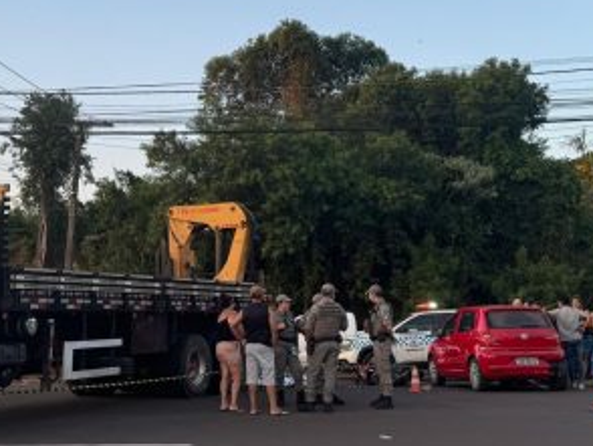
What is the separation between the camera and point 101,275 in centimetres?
1516

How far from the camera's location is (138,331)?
642 inches

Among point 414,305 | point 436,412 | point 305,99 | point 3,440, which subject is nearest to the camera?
point 3,440

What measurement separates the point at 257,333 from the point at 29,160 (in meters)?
26.5

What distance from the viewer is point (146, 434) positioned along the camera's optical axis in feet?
39.1

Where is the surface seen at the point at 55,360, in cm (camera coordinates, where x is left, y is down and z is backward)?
(335, 190, -1447)

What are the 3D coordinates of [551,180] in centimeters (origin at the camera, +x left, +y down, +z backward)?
(-766, -130, -3198)

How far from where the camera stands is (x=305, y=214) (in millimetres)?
28346

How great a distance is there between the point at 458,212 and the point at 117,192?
11.3 metres

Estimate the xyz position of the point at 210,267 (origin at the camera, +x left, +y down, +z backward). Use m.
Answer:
(2.03, 1.04, -24.73)

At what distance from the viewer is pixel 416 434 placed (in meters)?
11.8

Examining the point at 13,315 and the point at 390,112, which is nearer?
the point at 13,315

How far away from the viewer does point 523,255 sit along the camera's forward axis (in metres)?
31.0

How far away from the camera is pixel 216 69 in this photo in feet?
160

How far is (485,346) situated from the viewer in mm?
17951

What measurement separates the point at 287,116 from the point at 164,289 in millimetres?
17538

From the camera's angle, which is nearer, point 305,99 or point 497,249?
point 497,249

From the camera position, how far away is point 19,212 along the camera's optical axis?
41233mm

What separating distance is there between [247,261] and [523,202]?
13.4 m

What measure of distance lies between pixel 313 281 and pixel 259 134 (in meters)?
4.68

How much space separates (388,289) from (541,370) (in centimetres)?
1277

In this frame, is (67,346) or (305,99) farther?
(305,99)

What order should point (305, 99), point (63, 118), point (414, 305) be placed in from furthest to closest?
point (305, 99) > point (63, 118) > point (414, 305)
